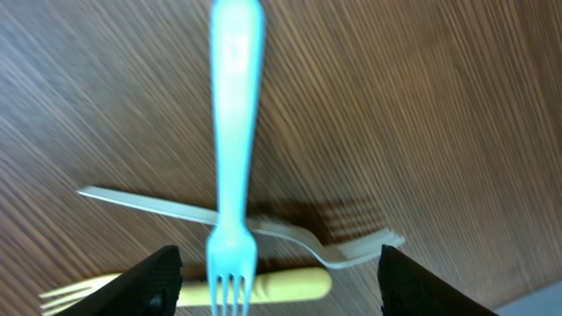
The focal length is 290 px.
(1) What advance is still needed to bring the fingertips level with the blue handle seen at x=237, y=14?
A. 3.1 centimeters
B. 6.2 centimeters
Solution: B. 6.2 centimeters
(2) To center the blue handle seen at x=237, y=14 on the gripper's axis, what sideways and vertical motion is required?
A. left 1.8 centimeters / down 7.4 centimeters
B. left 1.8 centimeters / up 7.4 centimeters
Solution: B. left 1.8 centimeters / up 7.4 centimeters
